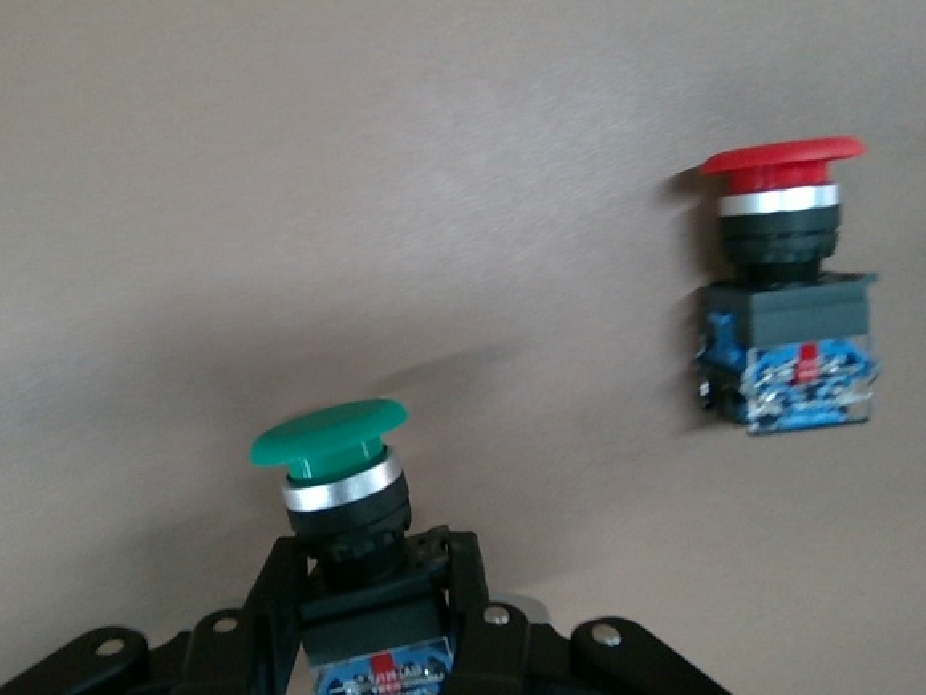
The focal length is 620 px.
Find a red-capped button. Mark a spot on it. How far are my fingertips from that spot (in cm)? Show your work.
Where the fingertips would meet: at (375, 567), depth ≈ 16.4 cm
Red-capped button: at (795, 162), depth ≈ 15.2 cm
Ahead = object depth - fingertip depth = 15.2 - 16.4 = -1.2 cm
Right of the fingertips ≈ 10.4 cm
Down from the fingertips ≈ -10.4 cm
Total distance = sqrt(ahead^2 + right^2 + down^2) = sqrt((-1.2)^2 + 10.4^2 + (-10.4)^2) = 14.8 cm
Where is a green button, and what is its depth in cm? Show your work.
Pixel: (328, 443)
Opposite edges: (263, 466), (404, 419)
Apparent size = sqrt((404 - 263)^2 + (466 - 419)^2) = 149 px
Real size ≈ 3.3 cm
Depth = focal length * real size / apparent size = 620 * 3.3 / 149 = 13.7 cm
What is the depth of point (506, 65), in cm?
17.3
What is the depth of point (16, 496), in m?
0.181
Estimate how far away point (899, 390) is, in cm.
18.9
